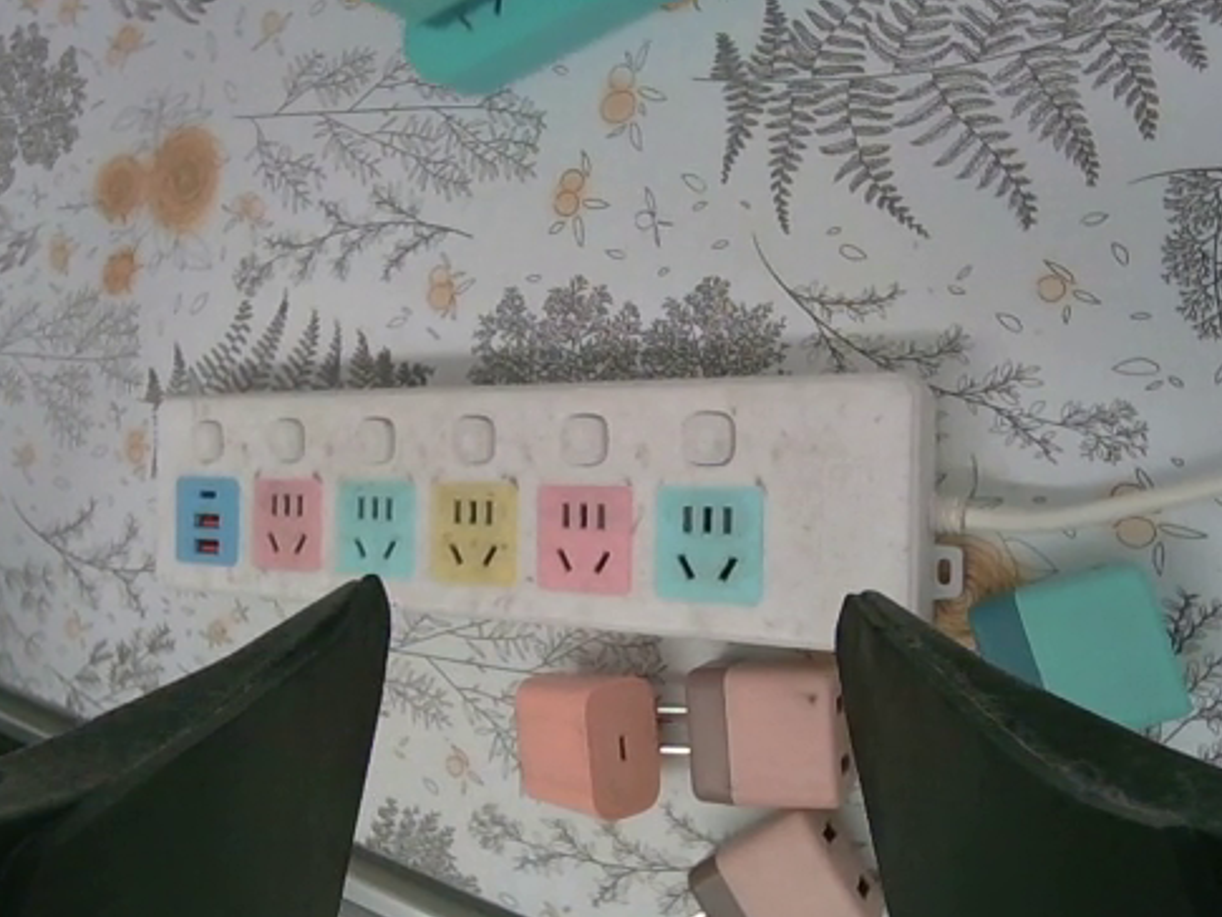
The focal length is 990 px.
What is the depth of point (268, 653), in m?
0.11
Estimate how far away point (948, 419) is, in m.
0.29
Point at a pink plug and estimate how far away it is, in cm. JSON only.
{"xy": [787, 895], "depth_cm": 28.7}
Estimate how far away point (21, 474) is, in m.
0.49
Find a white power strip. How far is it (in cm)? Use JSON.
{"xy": [676, 510], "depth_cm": 29.8}
